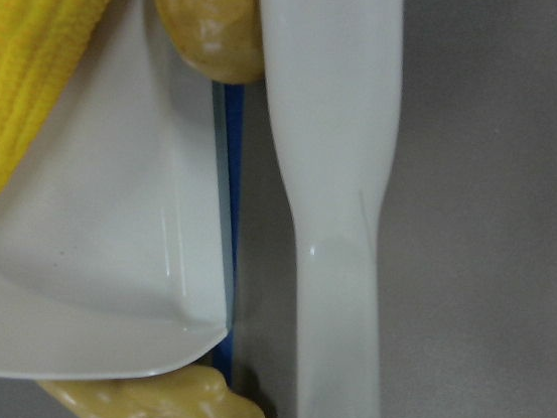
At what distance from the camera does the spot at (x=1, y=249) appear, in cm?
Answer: About 23.5cm.
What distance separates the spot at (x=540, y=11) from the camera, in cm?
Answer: 18.0cm from the camera.
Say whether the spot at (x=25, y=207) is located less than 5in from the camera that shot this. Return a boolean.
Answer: False
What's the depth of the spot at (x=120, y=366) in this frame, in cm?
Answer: That's 20.8cm.
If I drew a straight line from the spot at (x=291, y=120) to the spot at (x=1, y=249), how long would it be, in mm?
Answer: I'd say 188mm.
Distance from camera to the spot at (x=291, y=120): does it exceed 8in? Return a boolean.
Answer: False
